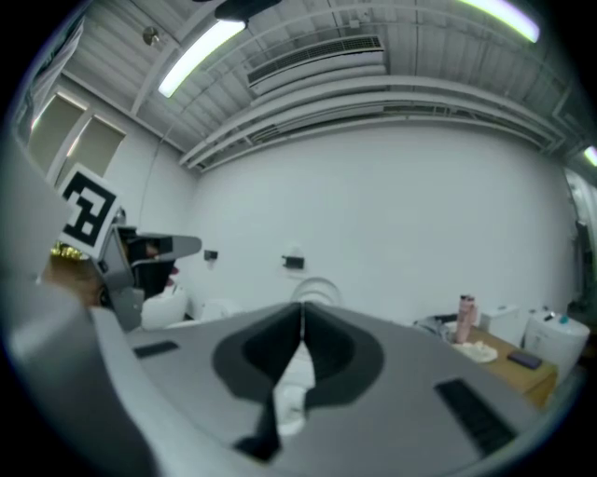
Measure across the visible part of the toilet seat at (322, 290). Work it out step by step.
Real size ~ 28.1 cm
Endpoints: (296, 287), (338, 293)
Size in the image = sqrt((338 - 296)**2 + (293 - 287)**2) = 42 px
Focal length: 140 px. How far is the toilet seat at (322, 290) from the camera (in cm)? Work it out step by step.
Distance = focal length * real size / size in the image = 140 * 28.1 / 42 = 93.7 cm
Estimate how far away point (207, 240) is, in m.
1.762
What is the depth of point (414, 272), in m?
0.822
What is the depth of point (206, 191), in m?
2.126
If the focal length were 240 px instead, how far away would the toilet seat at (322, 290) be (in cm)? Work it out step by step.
Distance = focal length * real size / size in the image = 240 * 28.1 / 42 = 160.6 cm
